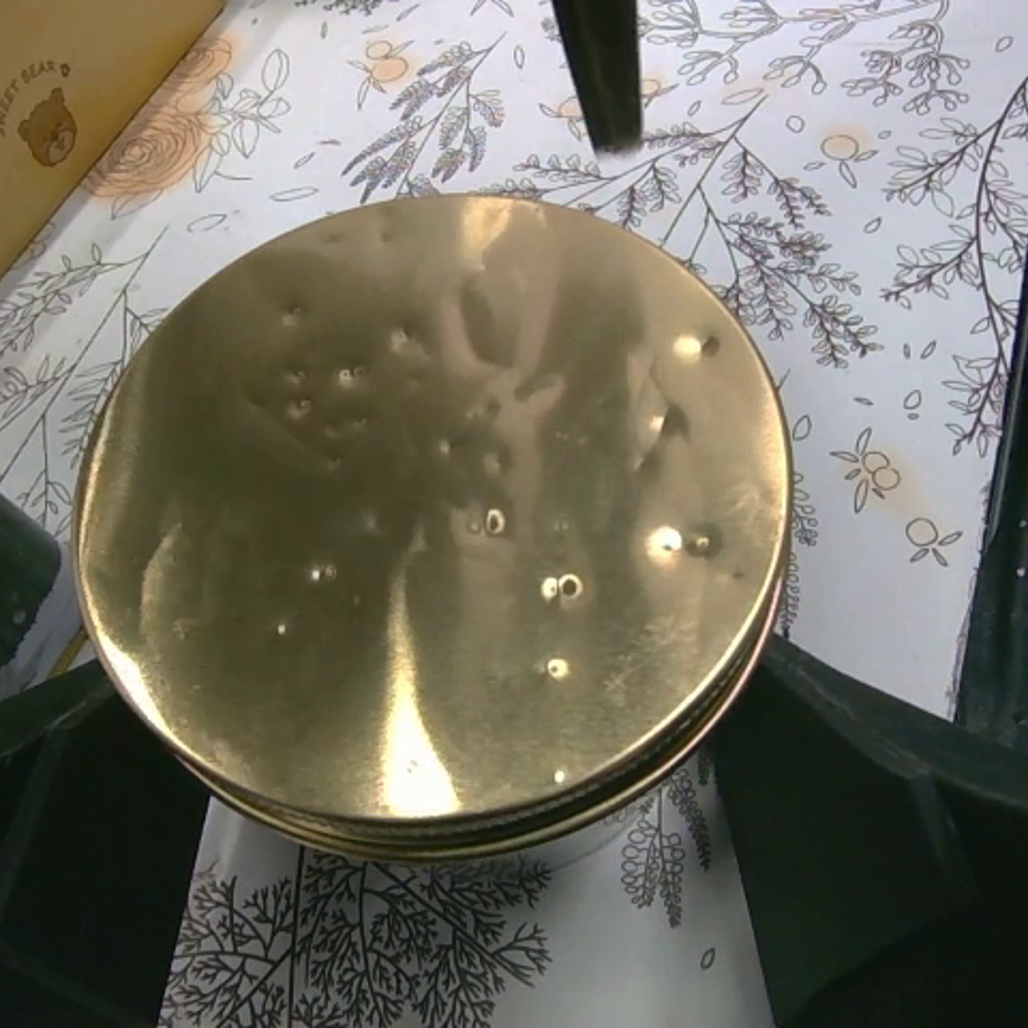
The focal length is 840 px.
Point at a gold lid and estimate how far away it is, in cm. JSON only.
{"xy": [435, 493], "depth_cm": 9.2}
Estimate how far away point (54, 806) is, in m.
0.085
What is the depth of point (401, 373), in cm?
10.0
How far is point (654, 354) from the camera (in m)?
0.097
